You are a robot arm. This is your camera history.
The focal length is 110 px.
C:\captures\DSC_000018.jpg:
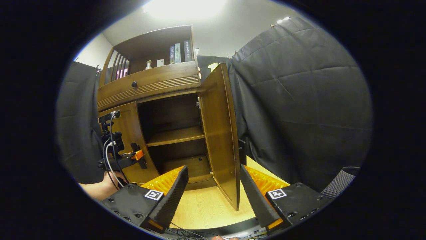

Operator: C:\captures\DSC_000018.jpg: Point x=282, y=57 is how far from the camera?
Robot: 549 mm
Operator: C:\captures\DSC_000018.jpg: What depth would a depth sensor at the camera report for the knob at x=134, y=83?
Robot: 338 mm
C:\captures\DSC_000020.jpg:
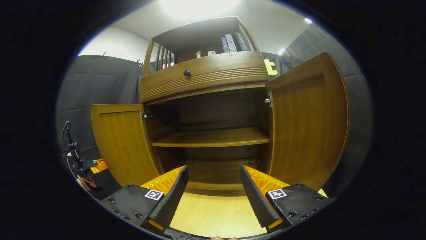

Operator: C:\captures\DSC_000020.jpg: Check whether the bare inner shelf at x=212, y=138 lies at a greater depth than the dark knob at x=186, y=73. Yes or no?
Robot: yes
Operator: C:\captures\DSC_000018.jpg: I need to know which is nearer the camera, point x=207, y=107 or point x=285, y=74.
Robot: point x=207, y=107
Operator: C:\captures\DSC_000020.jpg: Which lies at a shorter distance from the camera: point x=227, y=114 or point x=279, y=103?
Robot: point x=279, y=103
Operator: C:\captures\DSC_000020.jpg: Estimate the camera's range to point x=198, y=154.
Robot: 875 mm
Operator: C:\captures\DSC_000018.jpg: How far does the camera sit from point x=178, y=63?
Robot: 392 mm
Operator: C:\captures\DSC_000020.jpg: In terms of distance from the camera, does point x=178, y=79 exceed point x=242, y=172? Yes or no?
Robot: yes
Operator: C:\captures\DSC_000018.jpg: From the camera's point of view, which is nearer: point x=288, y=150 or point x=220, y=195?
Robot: point x=220, y=195
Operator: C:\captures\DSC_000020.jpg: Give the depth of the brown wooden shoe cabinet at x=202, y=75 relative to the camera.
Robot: 344 mm
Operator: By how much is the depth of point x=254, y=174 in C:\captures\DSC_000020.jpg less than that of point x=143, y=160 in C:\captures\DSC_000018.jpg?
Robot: 279 mm
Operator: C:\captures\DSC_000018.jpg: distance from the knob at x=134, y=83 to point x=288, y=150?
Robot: 1144 mm
